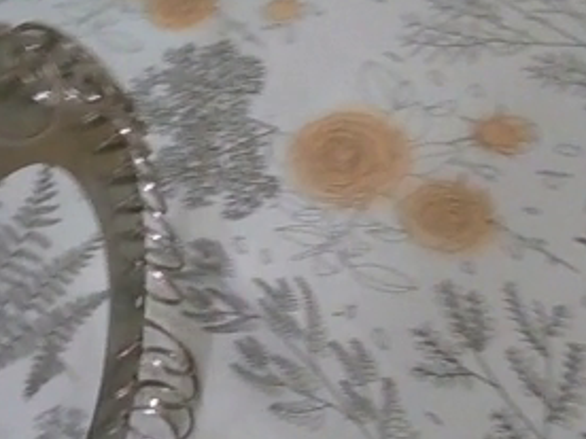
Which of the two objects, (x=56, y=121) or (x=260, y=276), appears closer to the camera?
(x=56, y=121)

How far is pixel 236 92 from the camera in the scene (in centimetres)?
31.5

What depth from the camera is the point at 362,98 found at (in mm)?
306

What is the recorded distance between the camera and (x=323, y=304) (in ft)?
0.871

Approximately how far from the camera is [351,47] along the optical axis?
31.9 cm

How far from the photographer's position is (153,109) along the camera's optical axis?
315 millimetres

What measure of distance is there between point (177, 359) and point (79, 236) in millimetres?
61

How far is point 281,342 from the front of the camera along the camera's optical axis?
10.26 inches

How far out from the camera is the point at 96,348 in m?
0.267

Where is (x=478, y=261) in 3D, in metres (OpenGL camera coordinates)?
(0.059, -0.014, -0.267)

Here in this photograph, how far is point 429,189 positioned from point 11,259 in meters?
0.147

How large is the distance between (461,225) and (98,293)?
123mm

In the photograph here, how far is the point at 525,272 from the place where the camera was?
0.863 ft

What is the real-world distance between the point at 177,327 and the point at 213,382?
0.90 inches

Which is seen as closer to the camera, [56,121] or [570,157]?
[56,121]

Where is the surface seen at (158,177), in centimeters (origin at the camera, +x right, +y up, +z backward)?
(-4.9, 1.5, -29.9)

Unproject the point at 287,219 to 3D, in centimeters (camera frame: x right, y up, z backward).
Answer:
(-0.2, 0.0, -28.4)

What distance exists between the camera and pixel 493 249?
269 millimetres

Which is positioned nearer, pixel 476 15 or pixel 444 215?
pixel 444 215

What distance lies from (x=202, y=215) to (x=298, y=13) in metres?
0.098

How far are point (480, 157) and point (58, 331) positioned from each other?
0.154m

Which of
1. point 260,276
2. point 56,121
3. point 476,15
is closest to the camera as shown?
point 56,121

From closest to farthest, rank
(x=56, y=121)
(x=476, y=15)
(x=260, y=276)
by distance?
(x=56, y=121)
(x=260, y=276)
(x=476, y=15)
